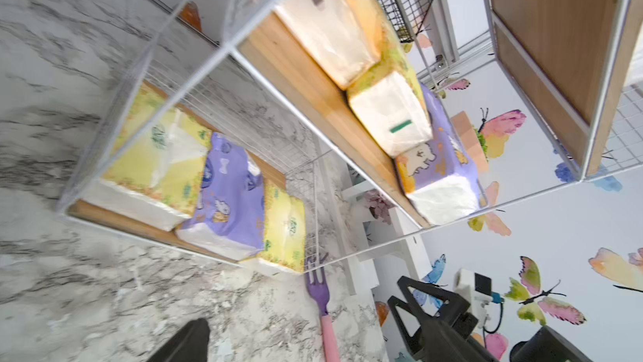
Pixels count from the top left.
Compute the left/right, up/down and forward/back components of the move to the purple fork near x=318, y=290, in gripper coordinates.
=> 0.6 cm to the right; 31.5 cm down; 30.9 cm forward
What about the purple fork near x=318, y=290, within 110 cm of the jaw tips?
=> yep
